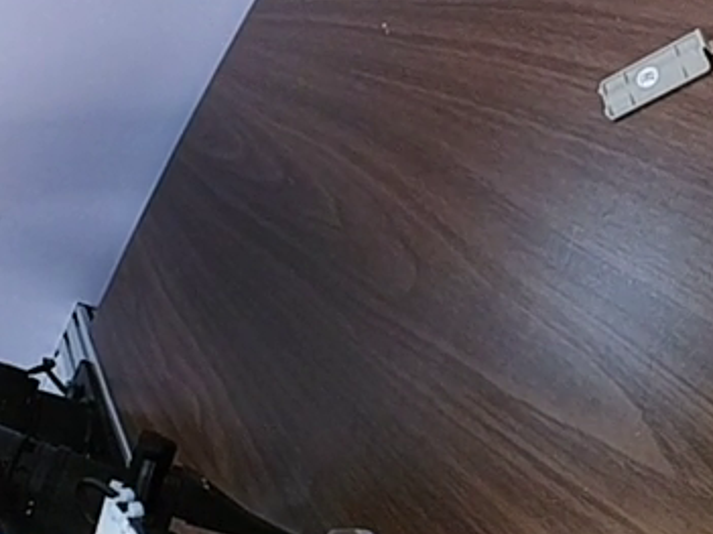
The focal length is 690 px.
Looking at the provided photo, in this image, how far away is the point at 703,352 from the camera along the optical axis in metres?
0.240

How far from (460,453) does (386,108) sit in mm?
236

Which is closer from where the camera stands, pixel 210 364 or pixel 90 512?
pixel 90 512

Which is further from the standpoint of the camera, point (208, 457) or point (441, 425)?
point (208, 457)

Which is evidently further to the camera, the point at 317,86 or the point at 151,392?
the point at 151,392

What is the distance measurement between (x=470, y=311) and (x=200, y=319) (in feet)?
0.920

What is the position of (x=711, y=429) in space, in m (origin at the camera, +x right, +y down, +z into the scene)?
(0.131, 0.060, 0.227)

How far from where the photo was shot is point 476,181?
36.4 centimetres

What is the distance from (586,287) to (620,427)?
0.065 meters

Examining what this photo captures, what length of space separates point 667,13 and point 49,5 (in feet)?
2.018

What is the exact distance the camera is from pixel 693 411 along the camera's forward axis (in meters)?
0.235

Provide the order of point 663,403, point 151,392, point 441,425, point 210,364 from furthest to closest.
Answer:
point 151,392
point 210,364
point 441,425
point 663,403

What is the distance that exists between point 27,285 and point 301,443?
1.675 feet

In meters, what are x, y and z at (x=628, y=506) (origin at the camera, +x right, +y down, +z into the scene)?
(0.105, 0.092, 0.241)

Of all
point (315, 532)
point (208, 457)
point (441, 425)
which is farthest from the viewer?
point (208, 457)

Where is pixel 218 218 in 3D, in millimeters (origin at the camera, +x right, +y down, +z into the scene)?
(-118, -42, 583)

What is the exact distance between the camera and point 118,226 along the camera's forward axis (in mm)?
785

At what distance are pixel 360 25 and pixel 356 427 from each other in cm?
30.9

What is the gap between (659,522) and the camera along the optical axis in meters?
0.230

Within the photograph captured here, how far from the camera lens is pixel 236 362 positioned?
0.484m

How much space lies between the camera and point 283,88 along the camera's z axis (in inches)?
22.59

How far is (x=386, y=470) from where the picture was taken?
1.126 ft

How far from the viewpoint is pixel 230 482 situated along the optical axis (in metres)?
0.442
